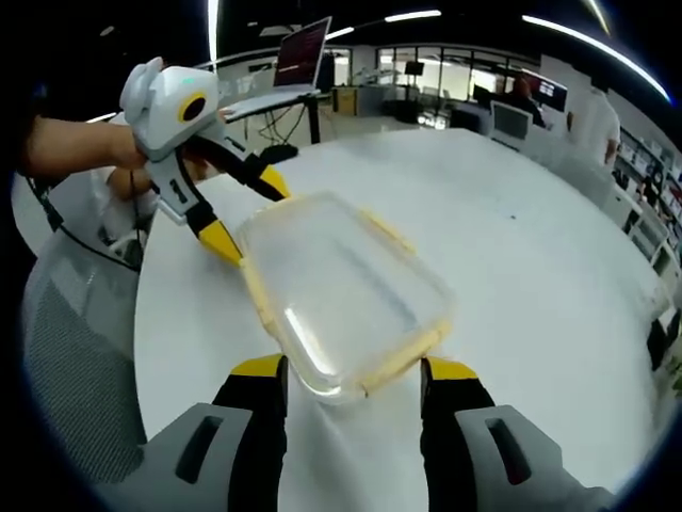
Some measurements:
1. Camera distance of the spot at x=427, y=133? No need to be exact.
Approximately 27 inches.
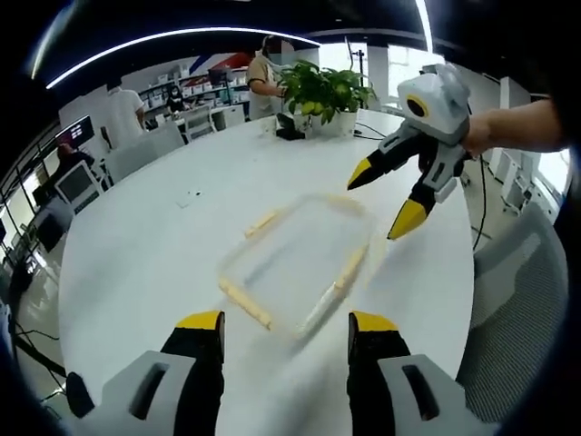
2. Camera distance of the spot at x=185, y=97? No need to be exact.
Approximately 156 inches.
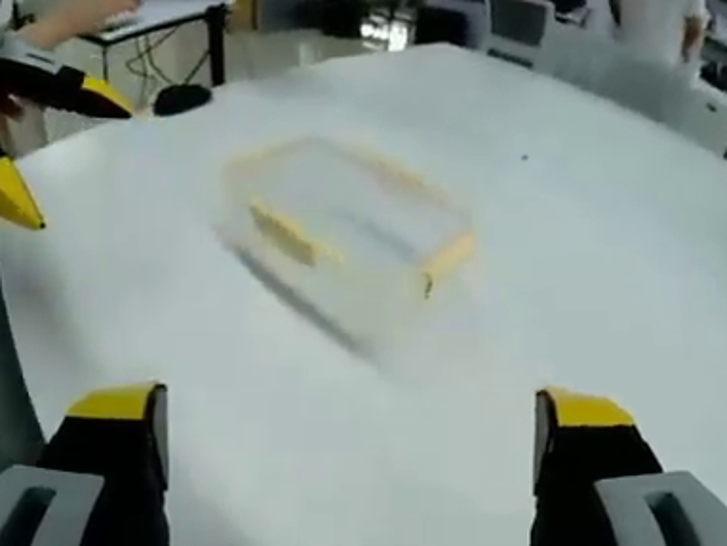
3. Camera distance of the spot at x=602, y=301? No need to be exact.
Approximately 12 inches.
